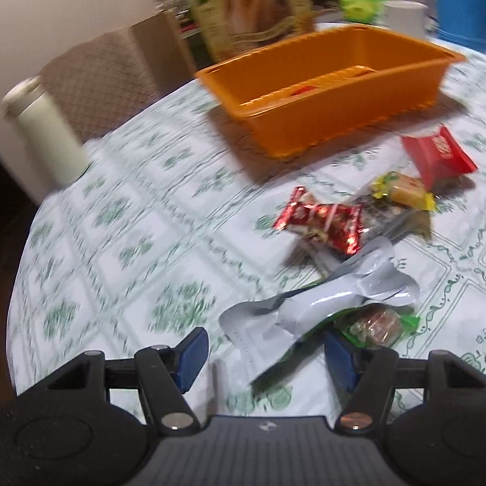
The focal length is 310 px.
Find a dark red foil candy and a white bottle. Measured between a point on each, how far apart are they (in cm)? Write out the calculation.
Dark red foil candy: pixel (323, 220), depth ≈ 18.2 cm
White bottle: pixel (44, 130), depth ≈ 32.7 cm
Offset in the image plane ≈ 39.4 cm
Depth offset = 32.7 - 18.2 = 14.5 cm
Distance = √(offset in the image plane² + depth offset²) = √(39.4² + 14.5²) = 42.0 cm
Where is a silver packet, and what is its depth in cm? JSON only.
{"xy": [316, 306], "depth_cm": 16.4}
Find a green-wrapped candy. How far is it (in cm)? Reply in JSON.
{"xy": [377, 325], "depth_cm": 15.6}
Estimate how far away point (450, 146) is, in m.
0.19
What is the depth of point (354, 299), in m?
0.16
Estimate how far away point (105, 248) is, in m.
0.28
